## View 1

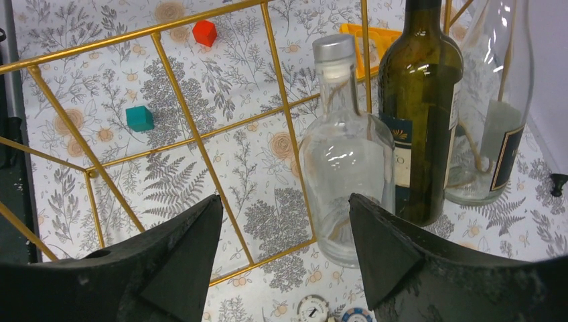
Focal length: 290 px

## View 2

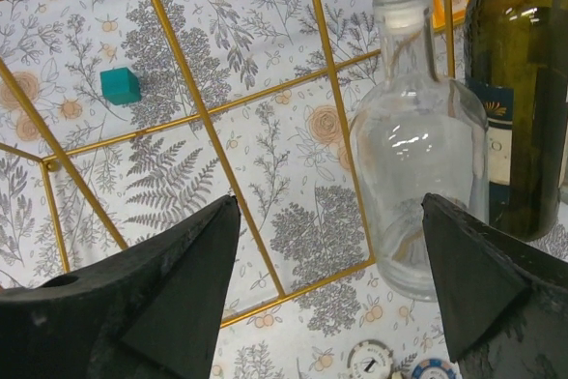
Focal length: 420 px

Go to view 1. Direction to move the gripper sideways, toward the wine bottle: right.
